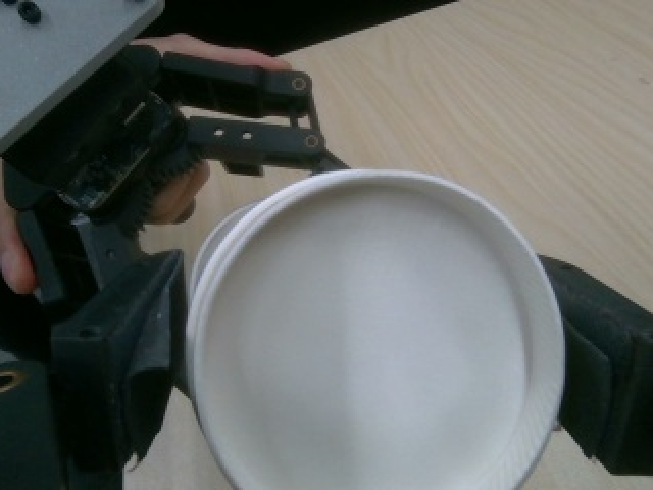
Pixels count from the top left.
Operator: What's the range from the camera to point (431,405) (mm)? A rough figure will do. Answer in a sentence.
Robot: Looking through the camera, point (431,405) is about 78 millimeters away.
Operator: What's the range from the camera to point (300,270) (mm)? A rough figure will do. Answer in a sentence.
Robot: Looking through the camera, point (300,270) is about 75 millimeters away.
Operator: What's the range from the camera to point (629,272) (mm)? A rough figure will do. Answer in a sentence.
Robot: Looking through the camera, point (629,272) is about 241 millimeters away.
